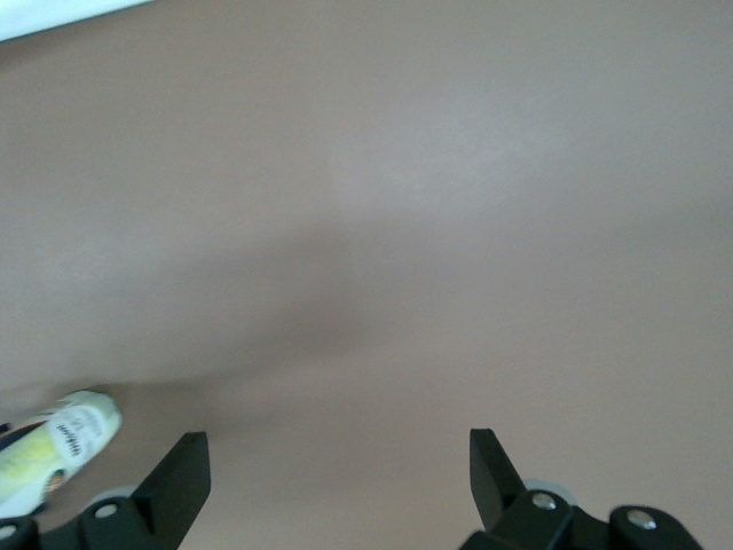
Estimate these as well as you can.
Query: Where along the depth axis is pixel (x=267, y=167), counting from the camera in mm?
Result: 482 mm
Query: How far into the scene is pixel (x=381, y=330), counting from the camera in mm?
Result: 511 mm
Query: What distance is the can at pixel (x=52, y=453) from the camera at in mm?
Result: 420 mm
